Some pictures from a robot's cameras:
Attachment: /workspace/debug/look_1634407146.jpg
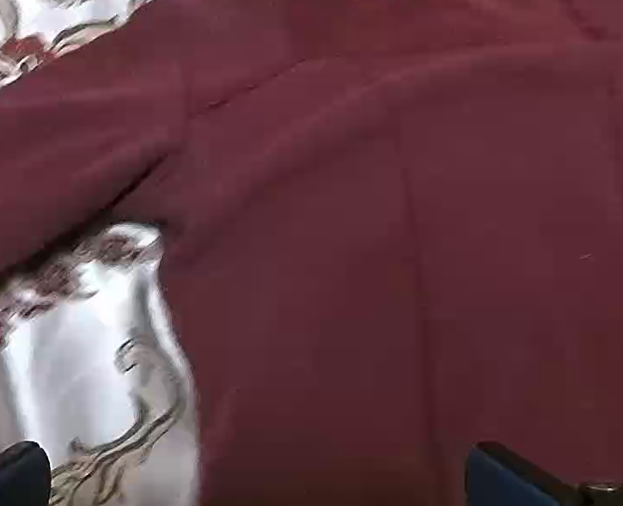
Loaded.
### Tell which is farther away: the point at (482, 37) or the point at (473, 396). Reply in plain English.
It's the point at (482, 37).

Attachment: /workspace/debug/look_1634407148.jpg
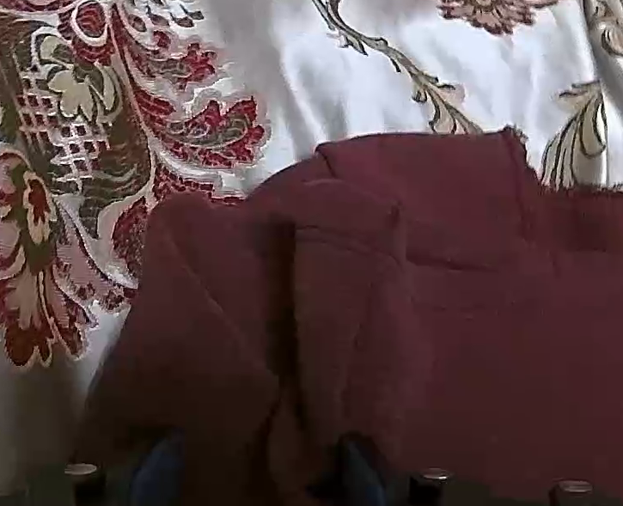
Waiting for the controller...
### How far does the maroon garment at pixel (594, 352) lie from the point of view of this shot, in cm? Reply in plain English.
About 19.8 centimetres from the camera.

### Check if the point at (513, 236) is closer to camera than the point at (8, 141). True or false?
false

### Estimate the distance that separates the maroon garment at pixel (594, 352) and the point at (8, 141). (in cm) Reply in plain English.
Straight line: 19.0 centimetres.

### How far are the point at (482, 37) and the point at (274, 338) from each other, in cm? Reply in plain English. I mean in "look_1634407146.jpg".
Just about 24.2 centimetres.

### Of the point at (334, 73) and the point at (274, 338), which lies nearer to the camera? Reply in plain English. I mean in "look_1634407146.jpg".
The point at (274, 338), by the look of it.

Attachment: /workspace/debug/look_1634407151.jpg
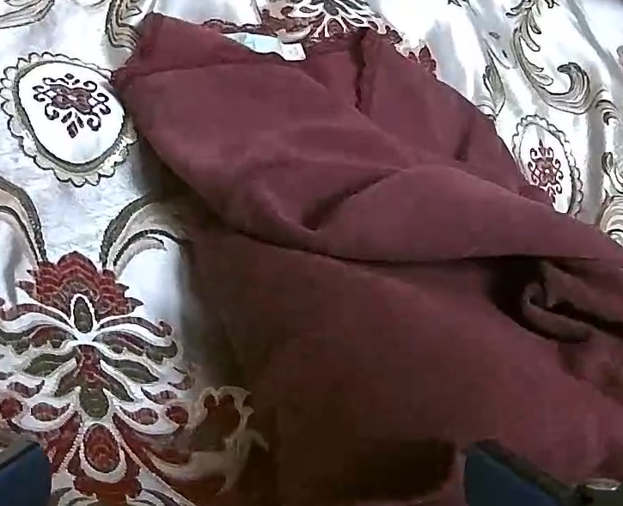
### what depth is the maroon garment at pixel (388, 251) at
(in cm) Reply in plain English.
Roughly 22.6 centimetres.

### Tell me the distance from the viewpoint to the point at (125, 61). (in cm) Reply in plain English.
It's 29.3 centimetres away.

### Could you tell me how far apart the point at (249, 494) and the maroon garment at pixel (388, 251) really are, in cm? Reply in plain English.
I get 9.7 centimetres.

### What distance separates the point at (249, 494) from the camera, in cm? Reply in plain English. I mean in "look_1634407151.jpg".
It's about 21.0 centimetres away.

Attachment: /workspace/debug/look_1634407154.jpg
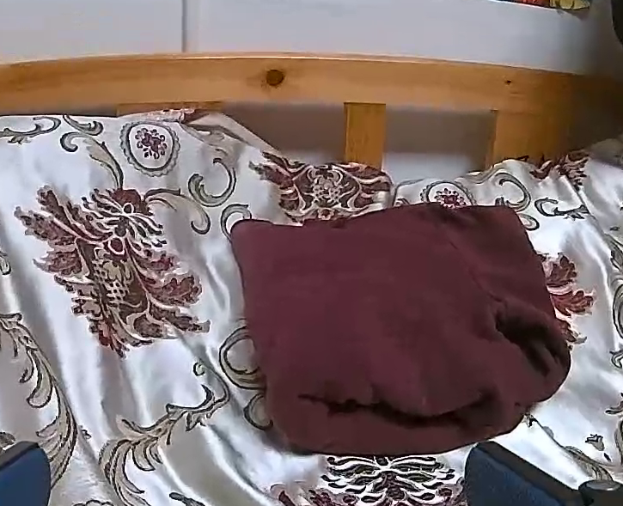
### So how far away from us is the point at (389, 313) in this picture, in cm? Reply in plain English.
It's roughly 47.8 centimetres from the lens.

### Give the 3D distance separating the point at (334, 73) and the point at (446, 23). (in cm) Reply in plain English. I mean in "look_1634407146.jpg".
Somewhere around 9.3 centimetres.

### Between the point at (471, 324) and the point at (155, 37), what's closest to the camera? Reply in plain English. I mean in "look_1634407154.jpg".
The point at (471, 324) is in front.

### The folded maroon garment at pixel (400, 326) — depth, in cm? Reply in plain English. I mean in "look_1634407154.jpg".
Roughly 46.4 centimetres.

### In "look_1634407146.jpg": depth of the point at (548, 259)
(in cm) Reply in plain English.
Roughly 25.4 centimetres.

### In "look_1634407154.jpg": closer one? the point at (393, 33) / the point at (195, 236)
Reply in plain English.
The point at (195, 236) is the nearer one.

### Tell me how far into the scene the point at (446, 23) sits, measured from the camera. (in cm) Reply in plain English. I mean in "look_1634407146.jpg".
I'd estimate 38.6 centimetres.

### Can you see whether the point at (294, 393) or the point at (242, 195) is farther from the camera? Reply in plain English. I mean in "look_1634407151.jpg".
The point at (242, 195) is the more distant one.

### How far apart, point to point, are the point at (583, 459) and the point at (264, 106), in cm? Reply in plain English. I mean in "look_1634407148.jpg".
My estimate is 16.9 centimetres.

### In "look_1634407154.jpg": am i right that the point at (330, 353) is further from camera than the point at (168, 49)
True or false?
false

